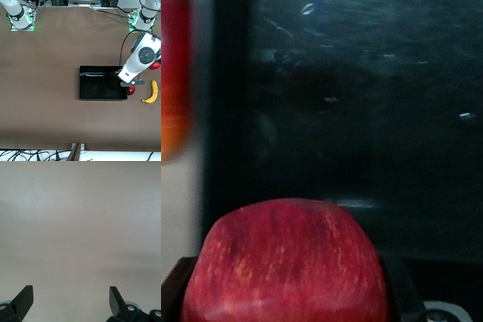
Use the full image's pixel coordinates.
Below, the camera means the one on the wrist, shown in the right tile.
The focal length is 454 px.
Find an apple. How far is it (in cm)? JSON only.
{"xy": [285, 288], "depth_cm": 11.6}
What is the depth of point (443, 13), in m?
0.29
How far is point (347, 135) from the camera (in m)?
0.32
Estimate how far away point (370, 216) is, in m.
0.33
